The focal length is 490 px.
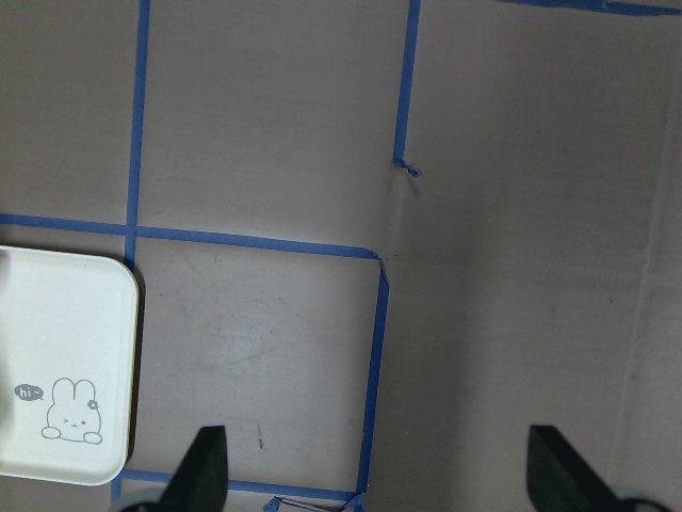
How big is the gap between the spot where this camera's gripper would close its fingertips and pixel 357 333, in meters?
0.31

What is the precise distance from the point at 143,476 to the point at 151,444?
0.114ft

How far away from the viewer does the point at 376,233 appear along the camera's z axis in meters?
0.46

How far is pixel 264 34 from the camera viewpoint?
1.461 ft

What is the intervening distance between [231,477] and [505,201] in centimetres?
37.4

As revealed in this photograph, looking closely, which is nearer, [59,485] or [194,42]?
[194,42]

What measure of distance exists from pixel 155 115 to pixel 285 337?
238 millimetres

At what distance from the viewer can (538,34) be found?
17.40 inches

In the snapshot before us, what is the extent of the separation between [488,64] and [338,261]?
0.22m

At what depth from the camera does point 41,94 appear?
0.45m

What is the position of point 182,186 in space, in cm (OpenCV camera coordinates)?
(-14.9, -6.7, 45.9)

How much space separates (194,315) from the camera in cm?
47.0

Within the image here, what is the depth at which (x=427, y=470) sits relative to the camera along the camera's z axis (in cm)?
48.2

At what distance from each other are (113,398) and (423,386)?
0.30m

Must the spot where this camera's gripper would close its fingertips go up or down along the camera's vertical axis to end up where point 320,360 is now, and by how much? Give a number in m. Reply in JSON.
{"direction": "down", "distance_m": 0.040}

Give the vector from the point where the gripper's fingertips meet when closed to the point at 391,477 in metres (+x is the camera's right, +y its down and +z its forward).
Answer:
(0.034, 0.157, 0.323)

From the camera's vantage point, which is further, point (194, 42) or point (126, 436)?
point (126, 436)

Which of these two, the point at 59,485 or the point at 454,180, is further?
the point at 59,485

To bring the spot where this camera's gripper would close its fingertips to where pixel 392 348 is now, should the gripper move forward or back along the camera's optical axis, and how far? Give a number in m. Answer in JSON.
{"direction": "forward", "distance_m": 0.310}

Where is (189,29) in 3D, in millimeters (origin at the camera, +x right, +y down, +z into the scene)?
(-140, -206, 446)

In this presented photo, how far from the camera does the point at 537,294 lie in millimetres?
464

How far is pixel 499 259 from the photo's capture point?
1.512 ft

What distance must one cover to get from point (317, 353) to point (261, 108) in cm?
23.4

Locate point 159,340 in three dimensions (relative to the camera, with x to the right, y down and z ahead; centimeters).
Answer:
(-17.6, 7.9, 47.3)

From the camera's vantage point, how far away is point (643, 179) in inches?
17.82
